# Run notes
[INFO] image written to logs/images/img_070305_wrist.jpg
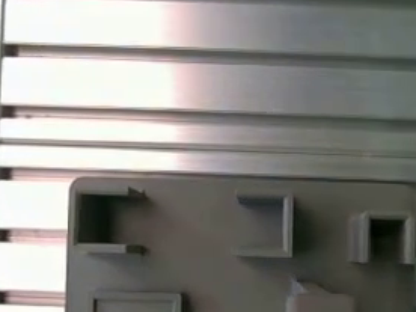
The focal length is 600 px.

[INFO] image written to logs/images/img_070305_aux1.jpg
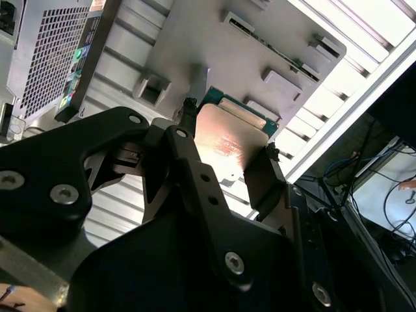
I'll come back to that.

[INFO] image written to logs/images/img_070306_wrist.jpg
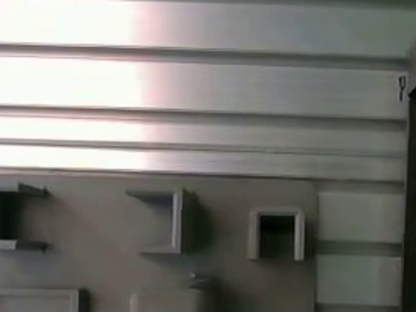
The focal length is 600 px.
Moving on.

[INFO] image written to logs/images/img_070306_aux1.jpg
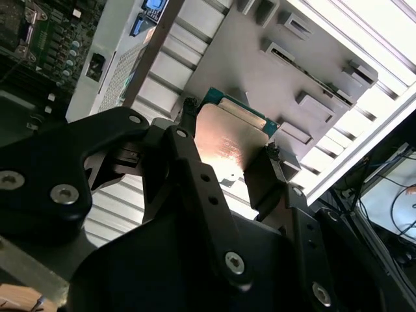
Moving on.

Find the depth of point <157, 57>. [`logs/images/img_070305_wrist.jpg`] Around 40.4 cm.
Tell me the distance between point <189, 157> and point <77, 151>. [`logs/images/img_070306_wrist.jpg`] Around 7.2 cm.
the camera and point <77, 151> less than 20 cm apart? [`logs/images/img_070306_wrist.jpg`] No.
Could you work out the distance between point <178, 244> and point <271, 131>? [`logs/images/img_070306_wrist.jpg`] Around 10.1 cm.
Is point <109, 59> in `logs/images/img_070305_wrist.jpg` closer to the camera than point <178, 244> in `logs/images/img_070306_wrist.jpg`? No.
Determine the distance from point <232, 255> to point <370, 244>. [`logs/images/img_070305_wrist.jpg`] Around 8.8 cm.
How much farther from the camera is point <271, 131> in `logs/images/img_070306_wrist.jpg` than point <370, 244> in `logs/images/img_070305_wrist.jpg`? 6.1 cm.
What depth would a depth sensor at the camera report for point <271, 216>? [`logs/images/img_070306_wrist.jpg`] Around 33.8 cm.
